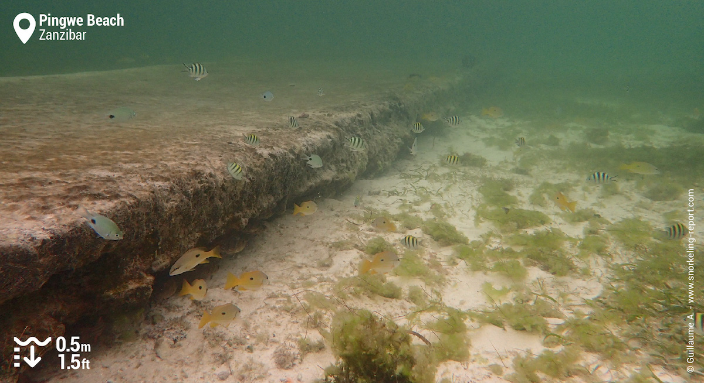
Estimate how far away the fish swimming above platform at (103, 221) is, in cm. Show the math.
Endpoints: (79, 207), (122, 239)
Physical span ~ 40.8 cm
Span in pixels = sqrt((122 - 79)**2 + (239 - 207)**2) = 54 px
Focal length ~ 290 px
Distance = focal length * physical span / span in pixels = 290 * 40.8 / 54 = 219.1 cm
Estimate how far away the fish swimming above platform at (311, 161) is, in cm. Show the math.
Endpoints: (301, 159), (321, 159)
Physical span ~ 34.4 cm
Span in pixels = 321 - 301 = 20 px
Distance = focal length * physical span / span in pixels = 290 * 34.4 / 20 = 498.8 cm
